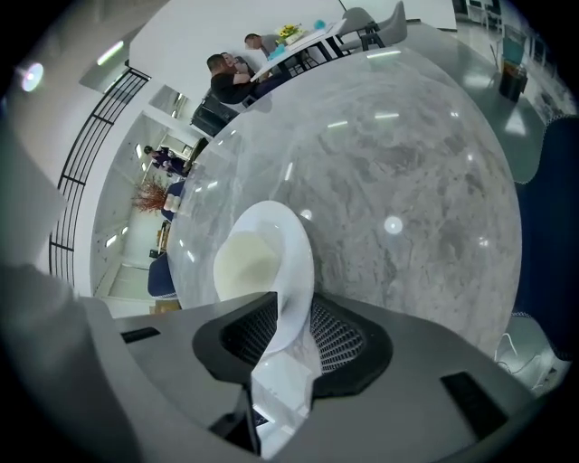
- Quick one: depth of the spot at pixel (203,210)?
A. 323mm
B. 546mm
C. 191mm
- A
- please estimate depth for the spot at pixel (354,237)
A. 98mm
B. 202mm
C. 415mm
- A
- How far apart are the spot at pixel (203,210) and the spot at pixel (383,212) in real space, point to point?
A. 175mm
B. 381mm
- B
